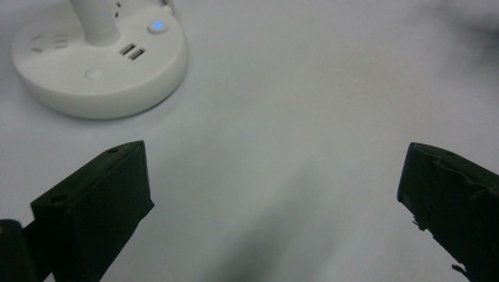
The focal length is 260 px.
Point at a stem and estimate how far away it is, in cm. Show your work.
Position in the image: (97, 20)
Opposite edges: (82, 25), (110, 14)
Apparent span = √((110 − 82)² + (25 − 14)²) = 30 px
True span ≈ 2.0 cm
Depth = focal length × true span ÷ apparent span = 260 × 2.0 ÷ 30 = 17.3 cm
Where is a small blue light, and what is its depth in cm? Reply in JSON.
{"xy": [157, 25], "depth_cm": 20.3}
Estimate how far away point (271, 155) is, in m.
0.187
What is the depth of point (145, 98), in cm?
18.2
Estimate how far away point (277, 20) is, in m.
0.279
